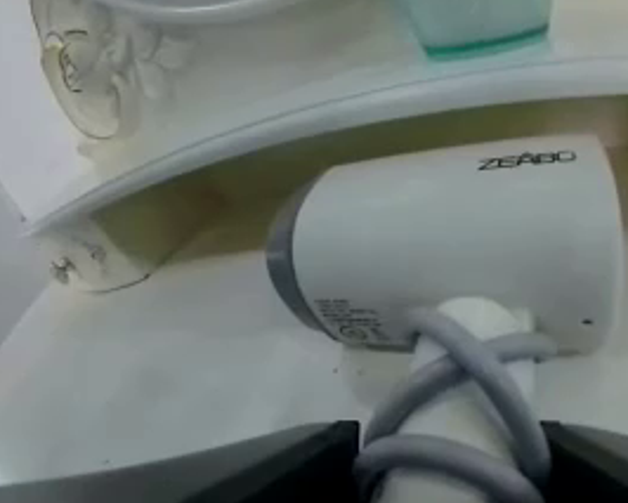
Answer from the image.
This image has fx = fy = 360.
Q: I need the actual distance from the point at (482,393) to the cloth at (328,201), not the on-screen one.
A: I don't see any cloth in this image.
